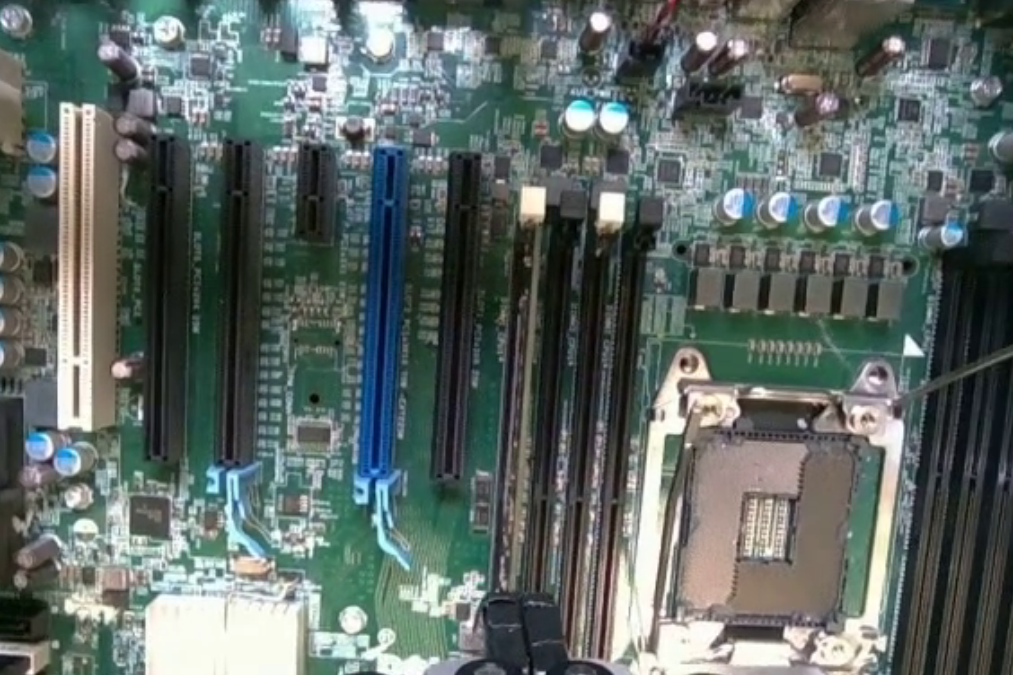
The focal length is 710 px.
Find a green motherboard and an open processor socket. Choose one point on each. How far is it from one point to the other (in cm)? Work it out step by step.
Green motherboard: pixel (318, 334), depth: about 20.2 cm
Open processor socket: pixel (766, 514), depth: about 20.7 cm
Offset across the image: about 14.0 cm
Depth offset = 20.7 - 20.2 = 0.5 cm
Total distance = sqrt(offset across the image^2 + depth offset^2) = sqrt(14.0^2 + 0.5^2) = 14.0 cm
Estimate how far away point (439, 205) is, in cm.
19.8
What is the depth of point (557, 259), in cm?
19.7
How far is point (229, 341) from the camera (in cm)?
19.7
